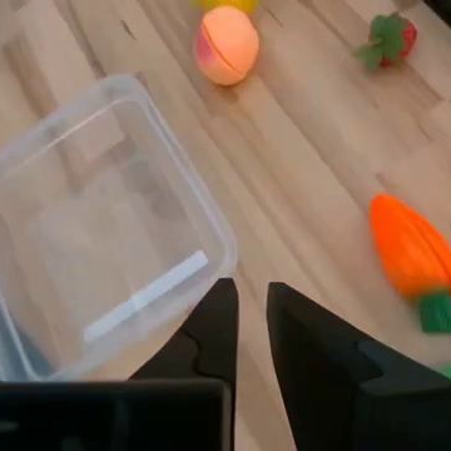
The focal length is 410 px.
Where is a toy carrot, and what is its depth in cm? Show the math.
Location: (424, 267)
Opposite edges: (393, 283), (448, 246)
Apparent size = sqrt((448 - 393)**2 + (283 - 246)**2) = 66 px
Physical size ~ 3.7 cm
Distance from the camera = focal length * physical size / apparent size = 410 * 3.7 / 66 = 23.0 cm
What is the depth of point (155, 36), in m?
0.37
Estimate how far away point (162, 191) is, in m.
0.33
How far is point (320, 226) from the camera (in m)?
0.29
